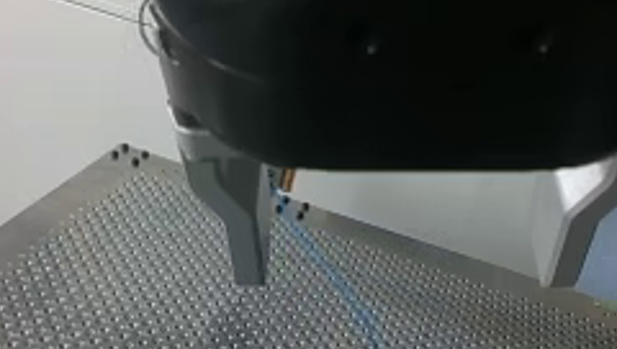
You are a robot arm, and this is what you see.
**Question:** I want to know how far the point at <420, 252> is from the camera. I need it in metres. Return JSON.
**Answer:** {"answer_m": 1.037}

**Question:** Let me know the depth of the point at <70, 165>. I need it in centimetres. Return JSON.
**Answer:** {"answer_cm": 173.2}

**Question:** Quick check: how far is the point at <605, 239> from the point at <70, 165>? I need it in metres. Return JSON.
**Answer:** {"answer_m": 1.120}

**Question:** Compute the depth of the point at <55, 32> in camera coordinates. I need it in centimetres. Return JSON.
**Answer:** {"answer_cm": 161.3}

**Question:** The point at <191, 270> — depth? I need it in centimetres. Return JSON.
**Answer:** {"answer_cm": 89.0}

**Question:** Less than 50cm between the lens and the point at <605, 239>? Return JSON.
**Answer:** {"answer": false}

